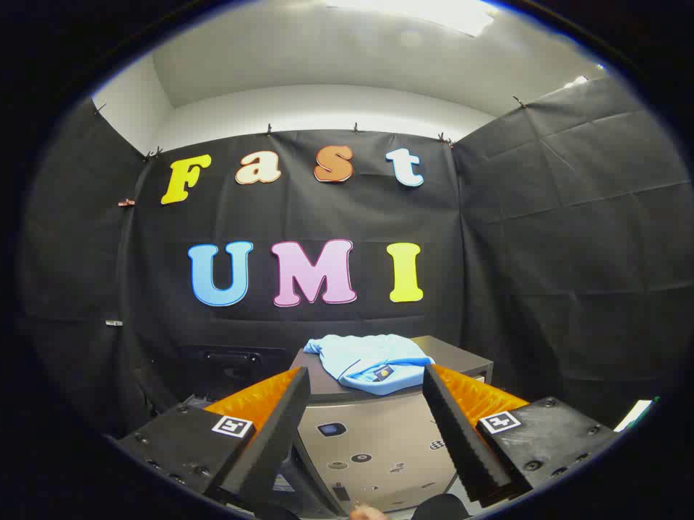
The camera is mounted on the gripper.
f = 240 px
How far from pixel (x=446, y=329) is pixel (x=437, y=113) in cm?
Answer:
Straight line: 172.0 cm.
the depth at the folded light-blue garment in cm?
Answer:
I'd say 39.5 cm.
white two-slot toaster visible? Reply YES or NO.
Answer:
NO
